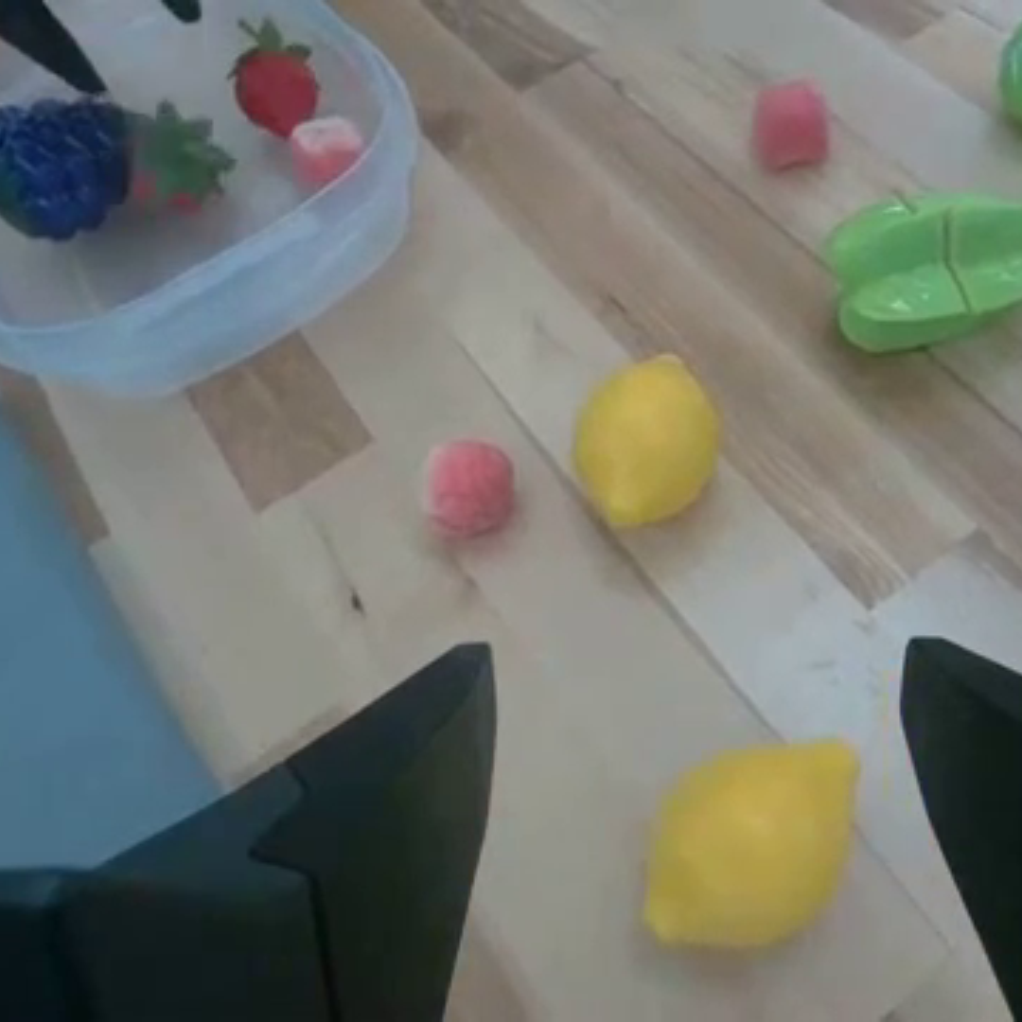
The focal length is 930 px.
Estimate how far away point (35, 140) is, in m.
0.334
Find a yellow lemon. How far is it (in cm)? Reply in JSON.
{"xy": [753, 824], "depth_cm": 21.1}
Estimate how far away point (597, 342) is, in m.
0.323
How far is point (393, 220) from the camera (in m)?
0.334
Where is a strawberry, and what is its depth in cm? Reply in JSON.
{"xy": [273, 75], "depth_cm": 35.8}
